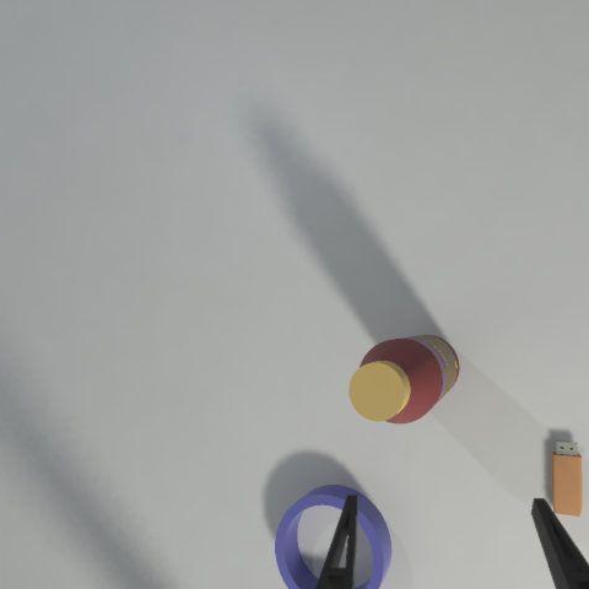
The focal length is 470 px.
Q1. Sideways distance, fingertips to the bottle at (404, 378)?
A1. 5 mm to the left

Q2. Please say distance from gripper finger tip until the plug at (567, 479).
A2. 246 mm

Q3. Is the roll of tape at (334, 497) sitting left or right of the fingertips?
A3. left

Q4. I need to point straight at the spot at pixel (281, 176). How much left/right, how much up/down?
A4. 108 mm to the left, 30 mm up

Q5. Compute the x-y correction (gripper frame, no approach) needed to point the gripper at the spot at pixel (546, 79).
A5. 108 mm to the right, 110 mm up

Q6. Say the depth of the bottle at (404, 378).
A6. 242 mm

